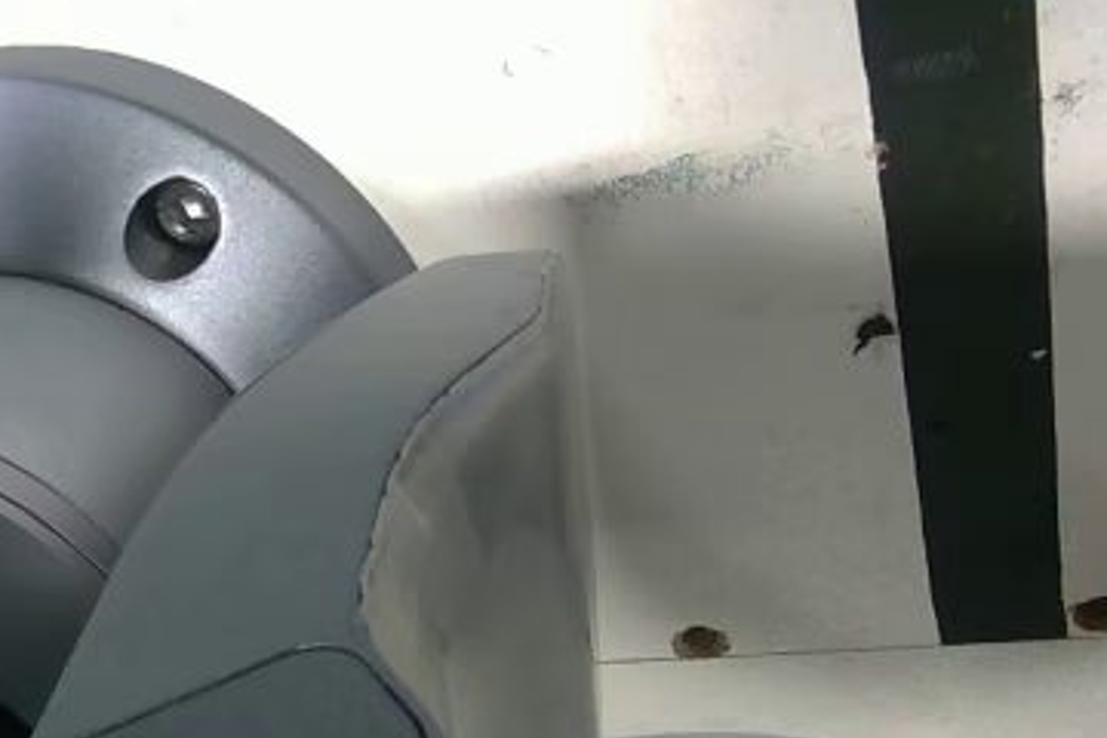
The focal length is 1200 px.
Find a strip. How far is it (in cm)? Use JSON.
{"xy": [948, 158], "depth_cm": 15.1}
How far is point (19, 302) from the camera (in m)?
0.15
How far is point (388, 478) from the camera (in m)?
0.09
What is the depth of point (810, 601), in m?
0.20
